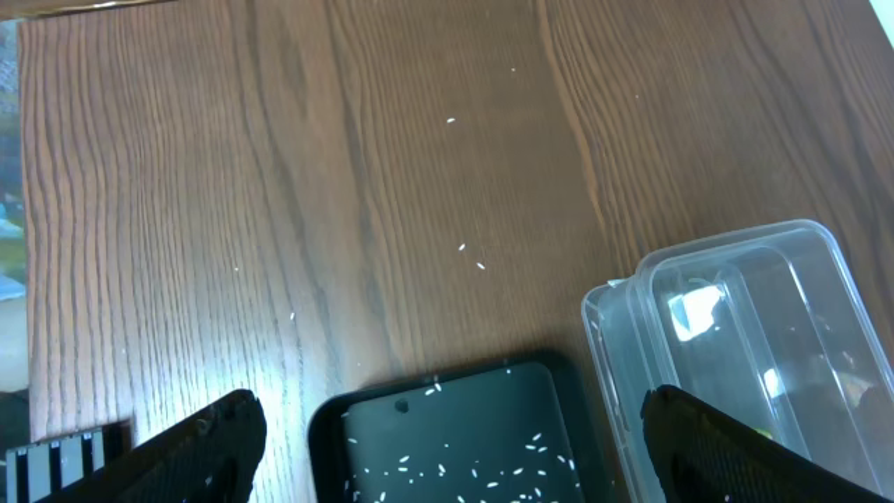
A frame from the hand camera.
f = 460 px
[INFO] the black tray at pixel x=416, y=439 left-right relation to gripper: left
[INFO] the black tray at pixel x=416, y=439 distance along gripper axis: 16.3 centimeters
[INFO] Hand cam up/down from the gripper axis for the black tray at pixel x=416, y=439: down
